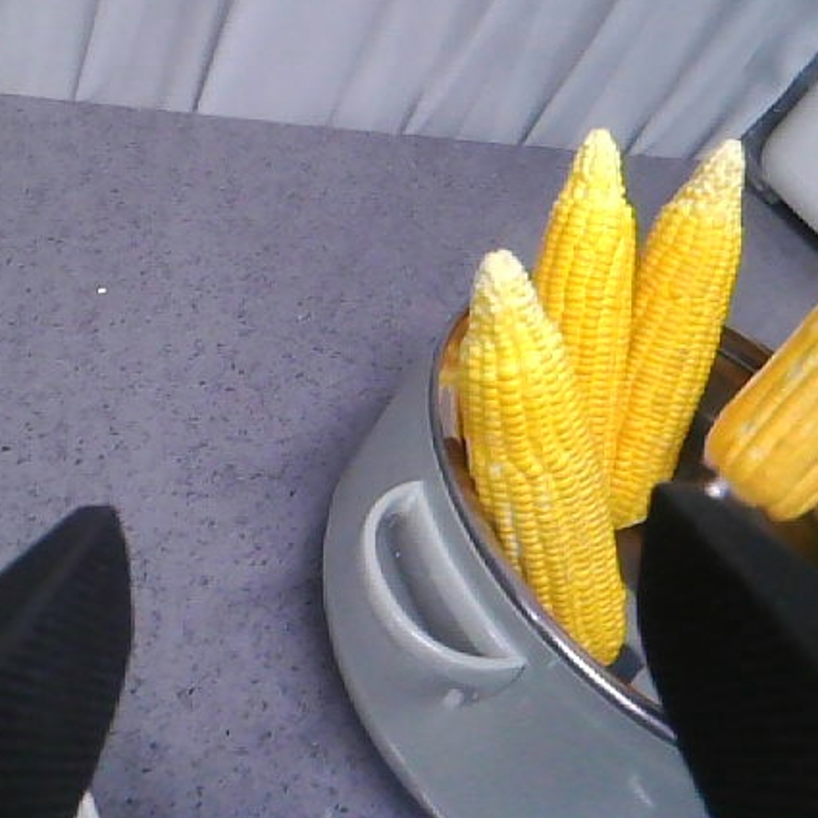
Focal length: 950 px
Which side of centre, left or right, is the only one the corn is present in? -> Right
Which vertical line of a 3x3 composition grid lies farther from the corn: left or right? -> Left
